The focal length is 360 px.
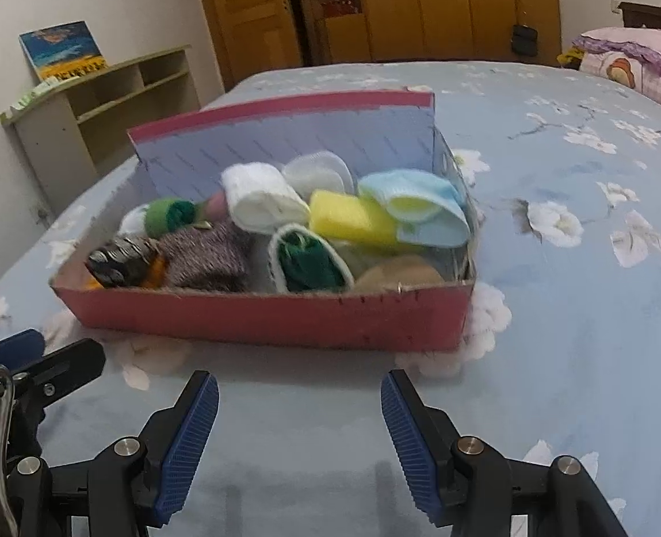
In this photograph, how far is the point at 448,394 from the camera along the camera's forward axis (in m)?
0.16

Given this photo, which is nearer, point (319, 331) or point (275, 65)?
point (319, 331)

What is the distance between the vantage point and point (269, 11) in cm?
246.3

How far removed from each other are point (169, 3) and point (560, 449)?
3.24 metres

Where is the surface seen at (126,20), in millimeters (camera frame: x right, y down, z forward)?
(-1269, -1650, 1589)

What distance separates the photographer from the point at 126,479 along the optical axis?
0.191ft

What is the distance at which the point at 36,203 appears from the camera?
1139 millimetres

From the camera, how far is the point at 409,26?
2184 mm

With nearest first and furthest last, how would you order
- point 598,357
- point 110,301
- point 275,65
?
point 598,357 < point 110,301 < point 275,65

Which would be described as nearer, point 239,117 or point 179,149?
point 239,117

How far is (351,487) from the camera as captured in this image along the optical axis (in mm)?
133

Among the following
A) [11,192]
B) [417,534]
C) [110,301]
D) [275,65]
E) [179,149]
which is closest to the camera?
[417,534]

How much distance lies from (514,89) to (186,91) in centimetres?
186.4

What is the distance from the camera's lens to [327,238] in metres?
0.20

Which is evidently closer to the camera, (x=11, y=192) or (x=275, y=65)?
(x=11, y=192)

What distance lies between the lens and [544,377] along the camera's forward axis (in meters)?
0.15

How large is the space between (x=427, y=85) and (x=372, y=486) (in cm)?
79.4

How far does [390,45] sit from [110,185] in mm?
2570

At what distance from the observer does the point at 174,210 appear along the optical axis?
0.812 feet

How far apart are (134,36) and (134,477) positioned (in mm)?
2599

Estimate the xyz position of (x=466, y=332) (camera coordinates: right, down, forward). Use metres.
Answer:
(0.076, 0.035, 0.185)

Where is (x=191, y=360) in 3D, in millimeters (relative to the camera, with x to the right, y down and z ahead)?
(-83, 55, 197)

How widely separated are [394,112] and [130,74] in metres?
1.68
